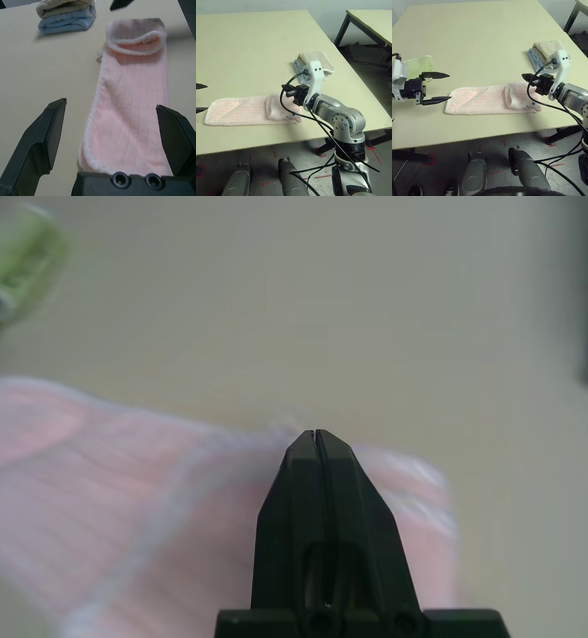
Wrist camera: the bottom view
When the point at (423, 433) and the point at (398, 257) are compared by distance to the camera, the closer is the point at (423, 433).
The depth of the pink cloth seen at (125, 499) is 0.208m.
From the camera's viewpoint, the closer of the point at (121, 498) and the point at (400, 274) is the point at (121, 498).
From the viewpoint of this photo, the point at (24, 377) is 0.299m away.
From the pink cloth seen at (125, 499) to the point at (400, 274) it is 0.211m.
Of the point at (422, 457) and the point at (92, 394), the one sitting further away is the point at (92, 394).
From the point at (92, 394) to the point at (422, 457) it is 0.225m.
